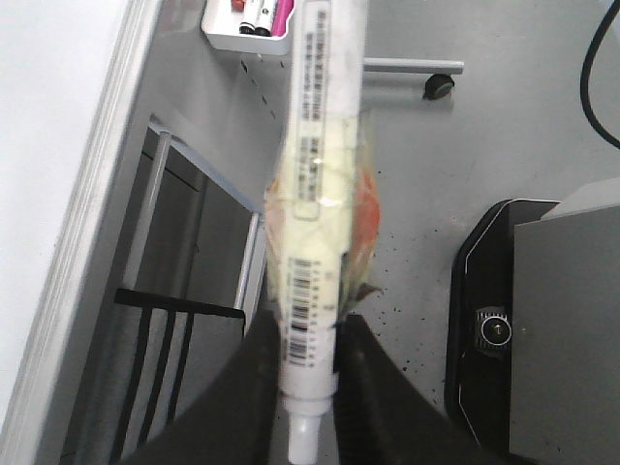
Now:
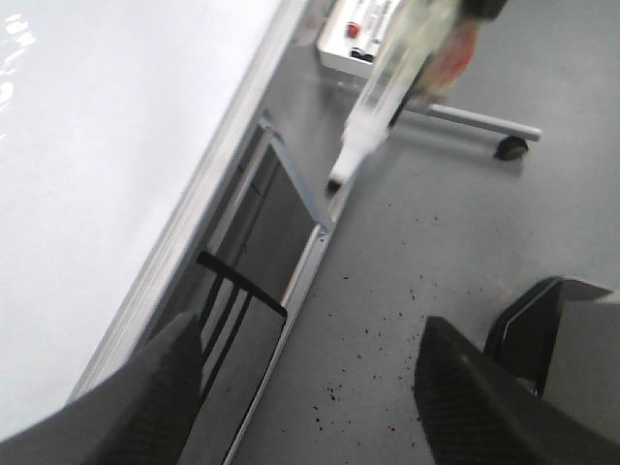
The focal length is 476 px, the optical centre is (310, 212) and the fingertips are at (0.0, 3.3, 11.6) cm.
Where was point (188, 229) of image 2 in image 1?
[73, 283]
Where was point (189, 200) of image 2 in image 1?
[67, 248]
